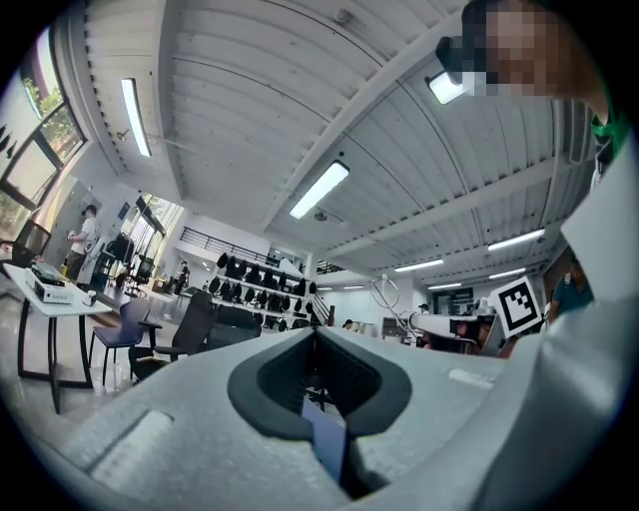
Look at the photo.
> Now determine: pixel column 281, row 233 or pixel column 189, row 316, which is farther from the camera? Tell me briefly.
Looks like pixel column 281, row 233.
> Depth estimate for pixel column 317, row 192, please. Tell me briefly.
Roughly 5.8 ft.
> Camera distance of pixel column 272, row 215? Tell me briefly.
That's 8.9 ft.
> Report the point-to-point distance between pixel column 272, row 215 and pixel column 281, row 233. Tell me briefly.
About 3.1 ft apart.
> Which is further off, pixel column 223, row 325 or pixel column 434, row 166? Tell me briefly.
Pixel column 434, row 166, it's more distant.
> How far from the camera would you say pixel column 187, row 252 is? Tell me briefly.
I'd say 17.1 ft.
